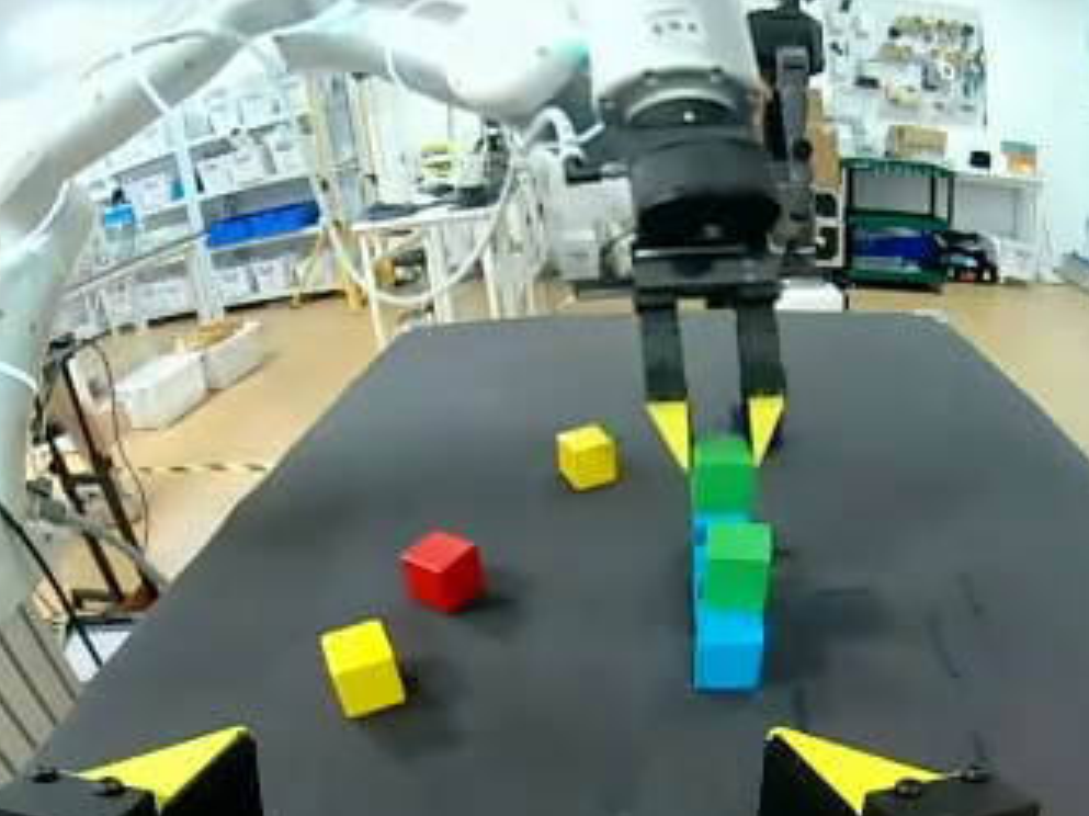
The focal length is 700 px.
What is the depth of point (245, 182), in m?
4.110
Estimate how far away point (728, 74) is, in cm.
30.1
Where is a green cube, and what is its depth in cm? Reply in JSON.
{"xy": [735, 551], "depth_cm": 30.0}
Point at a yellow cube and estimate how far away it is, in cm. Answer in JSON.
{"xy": [356, 653], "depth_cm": 31.0}
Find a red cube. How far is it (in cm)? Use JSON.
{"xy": [442, 570], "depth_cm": 36.5}
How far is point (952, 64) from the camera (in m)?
3.254
